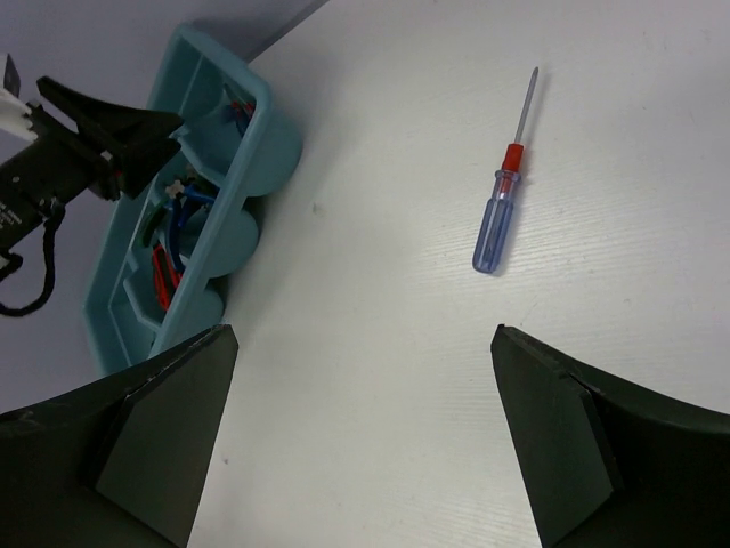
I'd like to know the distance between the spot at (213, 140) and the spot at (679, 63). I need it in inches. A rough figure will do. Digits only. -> 21
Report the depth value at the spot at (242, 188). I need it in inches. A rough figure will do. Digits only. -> 19
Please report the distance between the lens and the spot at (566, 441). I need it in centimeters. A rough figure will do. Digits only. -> 9
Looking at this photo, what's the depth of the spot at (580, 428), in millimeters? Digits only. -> 86
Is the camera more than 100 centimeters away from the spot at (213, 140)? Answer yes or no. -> No.
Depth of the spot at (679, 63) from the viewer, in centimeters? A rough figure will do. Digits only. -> 29
